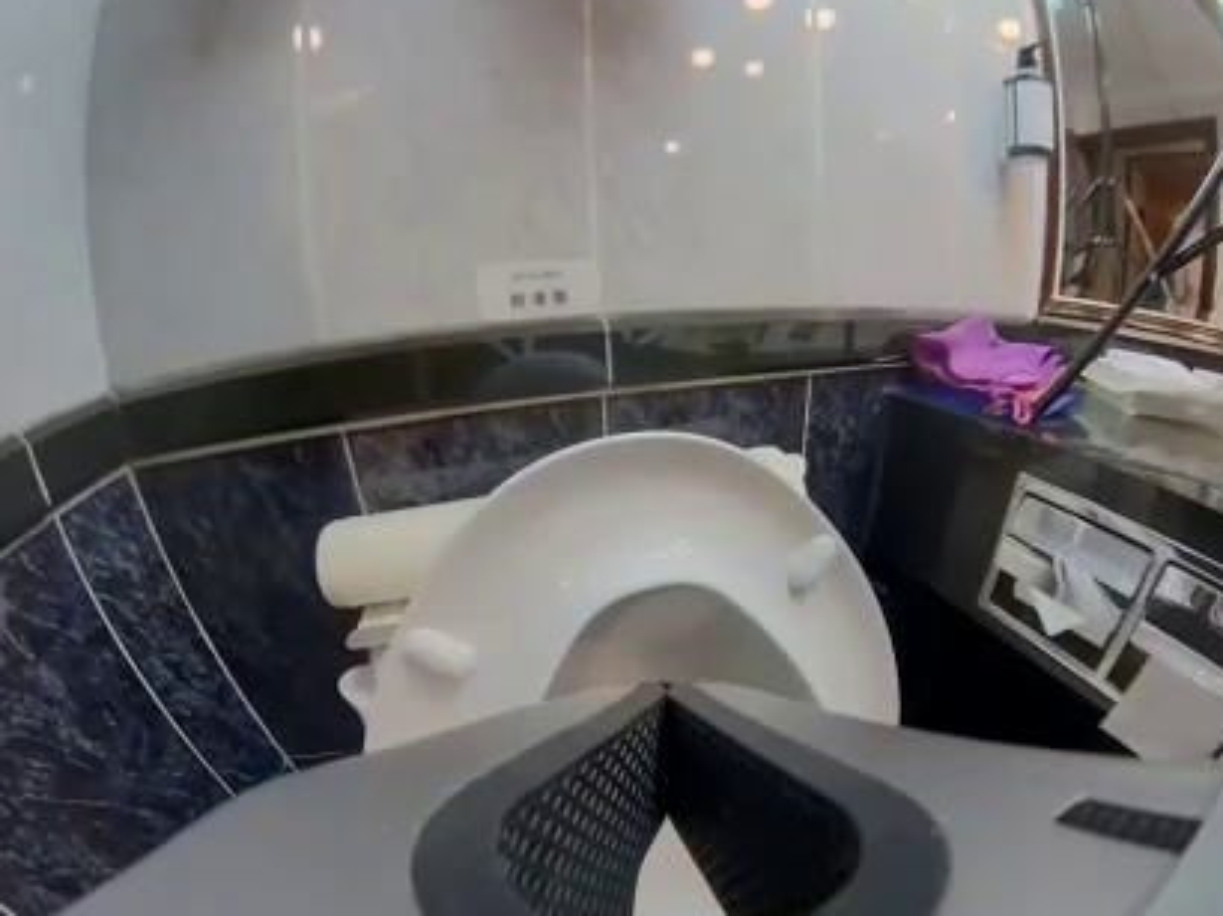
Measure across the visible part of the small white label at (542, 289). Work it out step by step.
Real size ≈ 10.2 cm
Opposite edges: (475, 293), (597, 286)
Apparent size = √((597 − 475)² + (293 − 286)²) = 122 px
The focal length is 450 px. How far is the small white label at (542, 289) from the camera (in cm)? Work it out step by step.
Distance from the camera = focal length × real size / apparent size = 450 × 10.2 / 122 = 37.6 cm
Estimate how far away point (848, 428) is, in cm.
52.5
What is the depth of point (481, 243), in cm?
32.9
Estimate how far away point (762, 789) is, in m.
0.072
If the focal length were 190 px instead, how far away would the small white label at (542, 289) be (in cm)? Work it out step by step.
Distance from the camera = focal length × real size / apparent size = 190 × 10.2 / 122 = 15.9 cm
